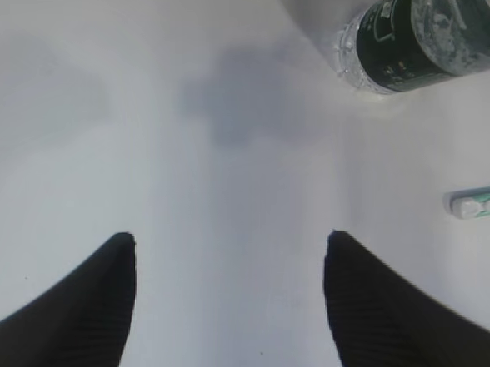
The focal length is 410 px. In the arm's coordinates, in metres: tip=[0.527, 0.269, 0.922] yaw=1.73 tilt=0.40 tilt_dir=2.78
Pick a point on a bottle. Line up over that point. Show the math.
Bottle: pixel (424, 36)
Where the gripper would land: (179, 197)
Error right in the picture ≈ 0.109 m
Error up in the picture ≈ 0.089 m
Picture right, in the arm's axes = (cos(yaw), sin(yaw)) = (cos(1.73), sin(1.73)) = (-0.159, 0.987)
Picture up, in the arm's axes = (-sin(yaw), cos(yaw)) = (-0.987, -0.159)
Move = error right × picture right + error up × picture up = 0.109 × (-0.159, 0.987) + 0.089 × (-0.987, -0.159) = (-0.105, 0.093) m
Target = tip + move = (0.527, 0.269) + (-0.105, 0.093) = (0.422, 0.362) m
Distance to move = √((-0.105)² + 0.093²) = 0.140 m
Lined up before the move (within 0.02 m)? 0.140 ≥ 0.02, so no
